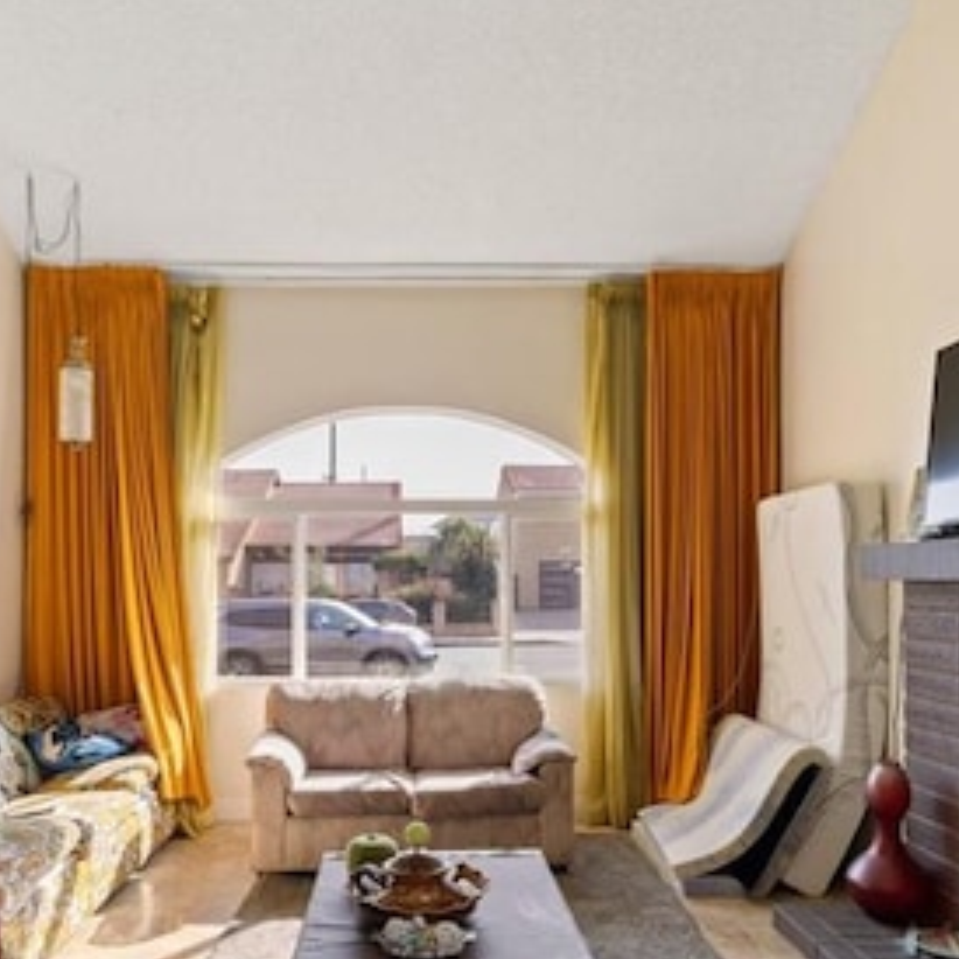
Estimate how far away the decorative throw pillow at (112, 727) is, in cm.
496.9
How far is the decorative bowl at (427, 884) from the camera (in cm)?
260.2
